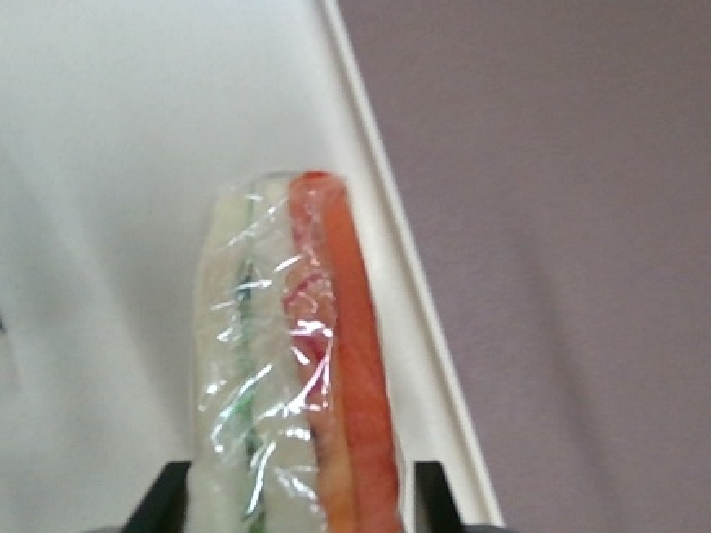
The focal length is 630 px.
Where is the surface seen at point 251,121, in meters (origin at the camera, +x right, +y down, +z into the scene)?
(-0.034, -0.047, 0.205)

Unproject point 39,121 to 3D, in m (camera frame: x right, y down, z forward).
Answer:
(-0.102, -0.047, 0.201)

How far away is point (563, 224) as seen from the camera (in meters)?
0.214

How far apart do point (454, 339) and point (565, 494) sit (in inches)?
2.62

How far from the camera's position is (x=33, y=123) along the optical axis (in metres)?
0.201

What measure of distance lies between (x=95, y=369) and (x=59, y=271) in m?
0.034

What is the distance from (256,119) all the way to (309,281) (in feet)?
0.242

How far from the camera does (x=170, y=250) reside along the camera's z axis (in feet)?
0.670

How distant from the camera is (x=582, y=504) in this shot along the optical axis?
8.51 inches

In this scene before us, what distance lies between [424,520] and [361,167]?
0.395ft

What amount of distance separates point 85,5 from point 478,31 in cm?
12.9

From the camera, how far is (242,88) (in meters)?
0.205

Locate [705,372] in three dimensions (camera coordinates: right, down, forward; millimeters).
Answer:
(121, 37, 218)

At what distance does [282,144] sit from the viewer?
0.676ft

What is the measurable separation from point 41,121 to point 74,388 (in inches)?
3.45

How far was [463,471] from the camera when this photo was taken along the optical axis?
0.211 meters

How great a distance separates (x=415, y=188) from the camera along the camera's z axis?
0.210 meters

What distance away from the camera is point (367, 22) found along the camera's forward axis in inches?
8.20
